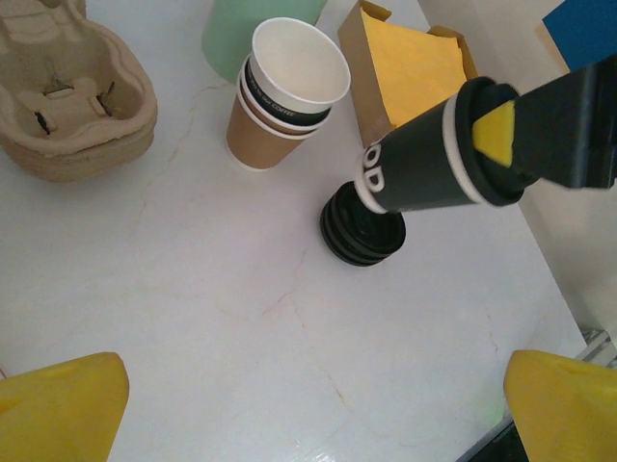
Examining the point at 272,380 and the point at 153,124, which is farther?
the point at 272,380

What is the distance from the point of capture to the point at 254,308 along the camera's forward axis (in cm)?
36.0

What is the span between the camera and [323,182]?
447 millimetres

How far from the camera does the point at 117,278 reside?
31.5 cm

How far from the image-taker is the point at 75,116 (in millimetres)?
296

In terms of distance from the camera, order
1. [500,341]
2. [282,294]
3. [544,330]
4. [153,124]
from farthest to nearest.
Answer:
[544,330], [500,341], [282,294], [153,124]

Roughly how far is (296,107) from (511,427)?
439 mm

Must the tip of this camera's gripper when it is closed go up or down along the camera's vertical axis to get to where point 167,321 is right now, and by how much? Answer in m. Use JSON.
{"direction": "down", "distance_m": 0.043}

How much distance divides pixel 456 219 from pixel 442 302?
5.07 inches

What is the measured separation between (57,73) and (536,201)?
0.709 m

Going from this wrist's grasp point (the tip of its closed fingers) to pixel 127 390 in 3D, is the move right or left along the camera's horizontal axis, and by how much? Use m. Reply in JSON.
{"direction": "left", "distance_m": 0.048}

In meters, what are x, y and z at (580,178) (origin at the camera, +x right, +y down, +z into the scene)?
(0.133, -0.025, 0.184)

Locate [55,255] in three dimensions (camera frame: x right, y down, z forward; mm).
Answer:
(-203, 20, 301)

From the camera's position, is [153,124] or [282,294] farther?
[282,294]

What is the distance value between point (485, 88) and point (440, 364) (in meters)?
0.313

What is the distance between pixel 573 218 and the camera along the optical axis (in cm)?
61.5

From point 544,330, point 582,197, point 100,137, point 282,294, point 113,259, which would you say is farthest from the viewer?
point 582,197

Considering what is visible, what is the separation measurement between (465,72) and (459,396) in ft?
1.562

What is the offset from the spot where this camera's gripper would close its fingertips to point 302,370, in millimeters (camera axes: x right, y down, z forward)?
(-8, 98, 267)

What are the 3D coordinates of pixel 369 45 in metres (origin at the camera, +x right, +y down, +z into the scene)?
(0.080, -0.244, 0.497)

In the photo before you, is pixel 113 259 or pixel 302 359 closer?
pixel 113 259

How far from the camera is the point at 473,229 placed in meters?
0.542

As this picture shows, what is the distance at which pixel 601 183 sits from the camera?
0.593 ft

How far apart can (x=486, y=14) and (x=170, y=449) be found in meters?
0.783

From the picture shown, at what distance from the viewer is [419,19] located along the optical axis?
0.670 m

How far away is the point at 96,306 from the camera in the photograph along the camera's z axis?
302 millimetres

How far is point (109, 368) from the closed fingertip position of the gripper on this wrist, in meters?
0.049
